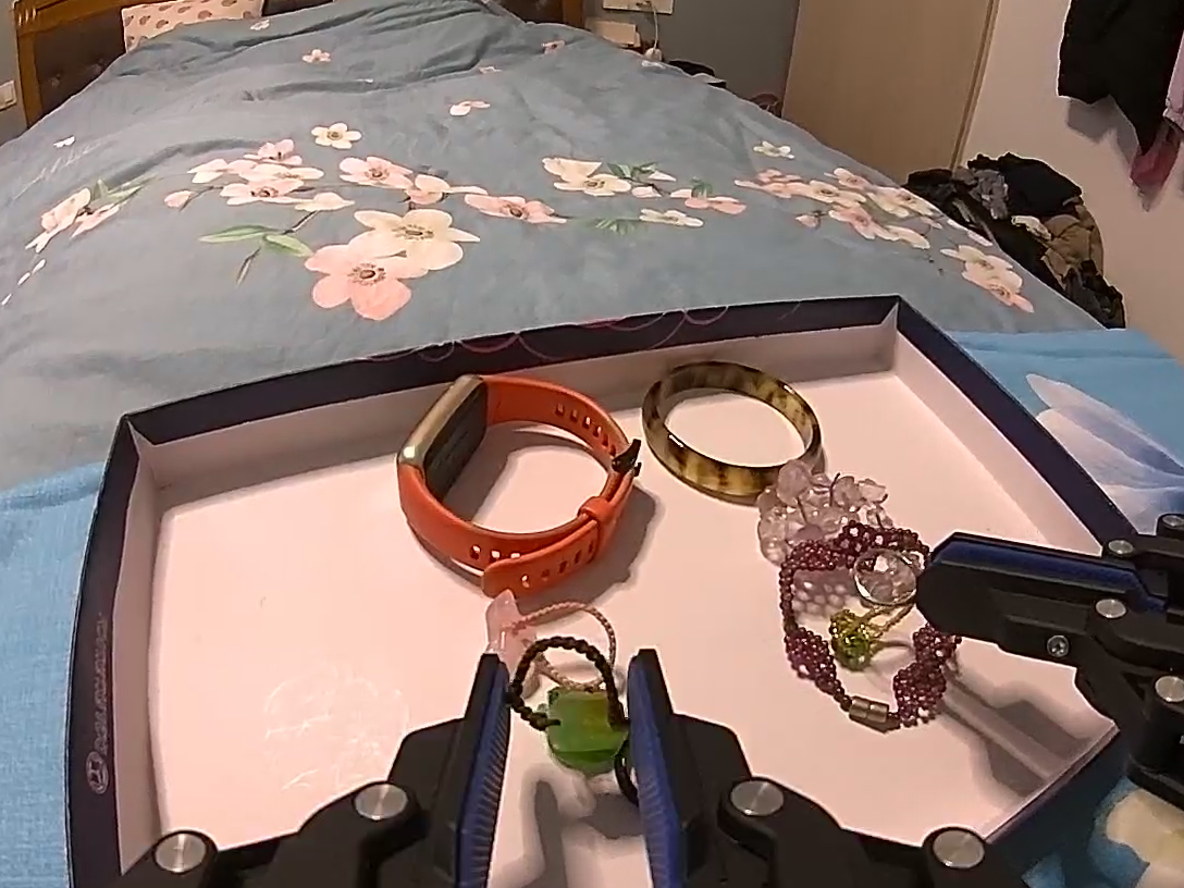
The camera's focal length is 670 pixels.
Prompt: Across, is the orange smartwatch bigger than 0.1 meters? Yes or no?
Response: no

